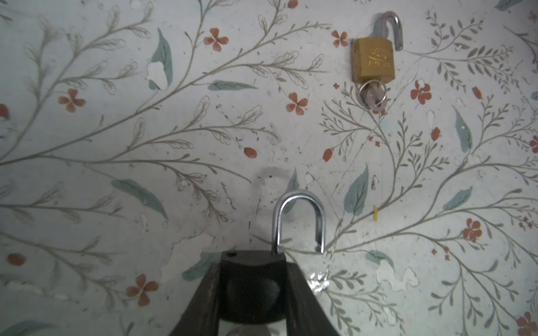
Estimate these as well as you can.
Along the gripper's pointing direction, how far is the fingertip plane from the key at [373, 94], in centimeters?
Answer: 7cm
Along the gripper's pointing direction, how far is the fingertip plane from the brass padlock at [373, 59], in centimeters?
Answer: 7cm
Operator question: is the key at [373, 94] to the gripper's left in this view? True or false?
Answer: false
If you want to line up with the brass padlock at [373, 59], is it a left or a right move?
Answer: right
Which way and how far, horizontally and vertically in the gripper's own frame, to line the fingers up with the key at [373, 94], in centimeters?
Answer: right: 8cm and up: 7cm
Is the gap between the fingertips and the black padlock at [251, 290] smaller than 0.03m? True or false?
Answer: true
